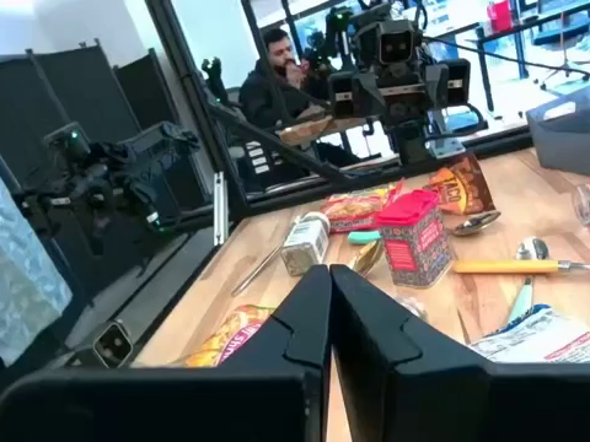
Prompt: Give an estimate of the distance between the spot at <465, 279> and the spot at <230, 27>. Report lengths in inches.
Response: Somewhere around 103.4 inches.

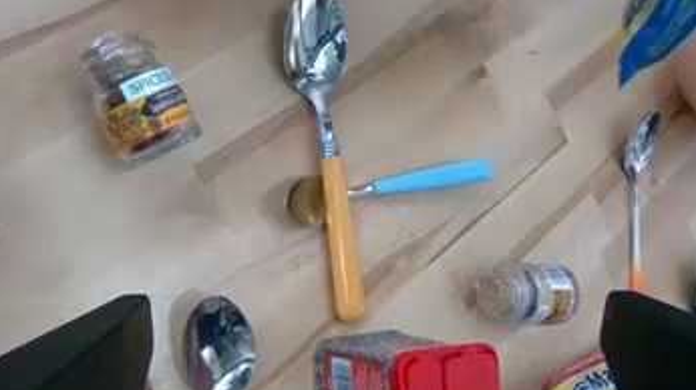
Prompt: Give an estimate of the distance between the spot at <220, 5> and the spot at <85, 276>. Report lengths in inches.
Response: Somewhere around 6.4 inches.

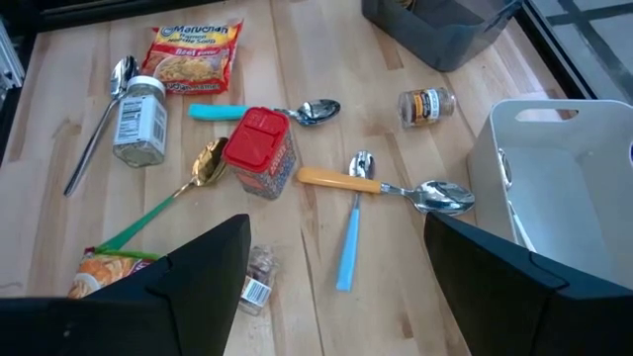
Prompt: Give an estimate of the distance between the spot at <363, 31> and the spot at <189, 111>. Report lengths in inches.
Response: Somewhere around 10.8 inches.

